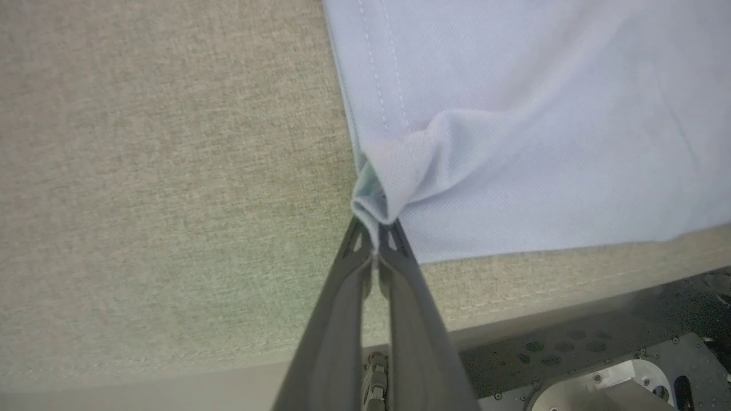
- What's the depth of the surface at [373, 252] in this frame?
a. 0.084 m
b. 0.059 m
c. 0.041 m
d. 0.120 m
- a.
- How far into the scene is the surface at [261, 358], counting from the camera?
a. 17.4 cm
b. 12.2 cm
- b.
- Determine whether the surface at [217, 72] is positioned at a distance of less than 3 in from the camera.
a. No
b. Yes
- a.
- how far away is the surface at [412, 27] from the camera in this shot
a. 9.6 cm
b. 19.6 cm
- a.
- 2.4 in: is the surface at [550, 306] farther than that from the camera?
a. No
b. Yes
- b.
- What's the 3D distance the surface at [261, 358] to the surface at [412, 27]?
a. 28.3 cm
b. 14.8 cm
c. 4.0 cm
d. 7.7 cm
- b.
